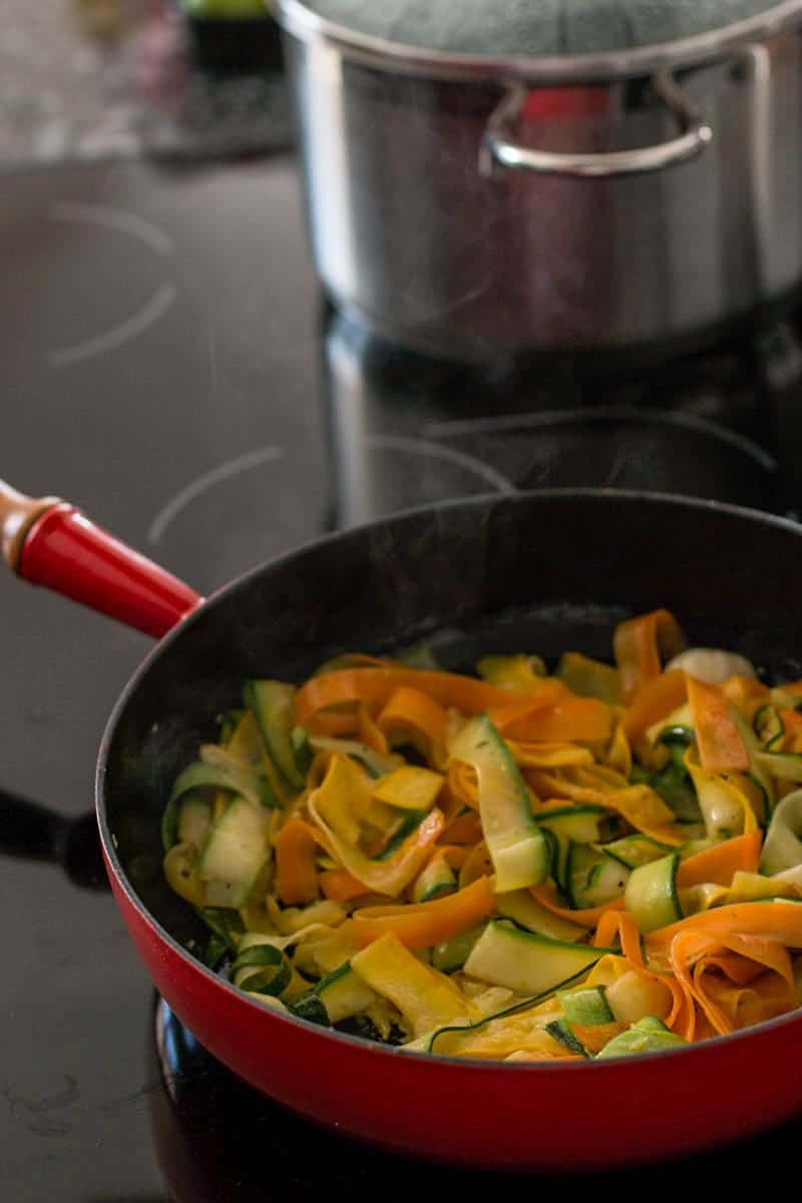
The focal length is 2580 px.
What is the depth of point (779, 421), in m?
1.31
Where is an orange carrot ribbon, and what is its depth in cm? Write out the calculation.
Pixel: (427, 916)
Opposite edges: (354, 933), (494, 902)
Size in the image = √((494 − 354)² + (933 − 902)²) = 143 px
Real size ≈ 5.6 cm
Distance = focal length × real size / size in the image = 2580 × 5.6 / 143 = 101.0 cm
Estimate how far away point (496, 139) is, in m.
1.20
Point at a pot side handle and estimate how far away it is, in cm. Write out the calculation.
Pixel: (605, 158)
Opposite edges: (484, 144), (711, 134)
Size in the image = √((711 − 484)² + (144 − 134)²) = 227 px
Real size ≈ 10.4 cm
Distance = focal length × real size / size in the image = 2580 × 10.4 / 227 = 118.2 cm
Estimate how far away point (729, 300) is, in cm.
129.5
